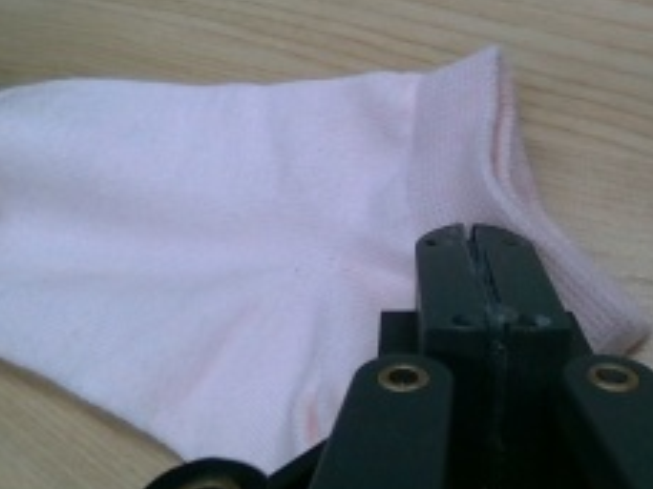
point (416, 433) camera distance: 0.061 m.
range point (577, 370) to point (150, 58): 0.163 m.
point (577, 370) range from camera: 0.069 m.
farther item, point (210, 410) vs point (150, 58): Point (150, 58).
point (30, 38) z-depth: 0.225 m.
